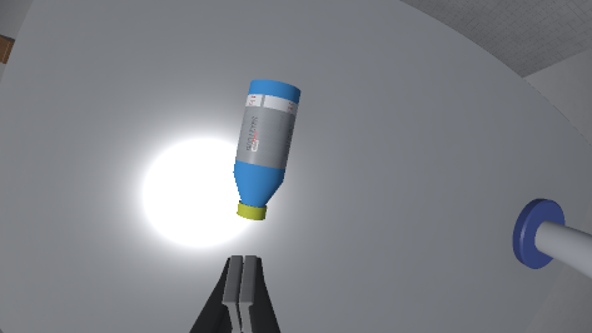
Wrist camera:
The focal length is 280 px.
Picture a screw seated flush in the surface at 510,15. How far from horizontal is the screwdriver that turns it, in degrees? 0
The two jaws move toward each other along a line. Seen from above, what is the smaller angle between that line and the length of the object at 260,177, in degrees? 77
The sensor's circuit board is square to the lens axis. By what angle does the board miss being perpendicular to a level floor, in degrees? 83
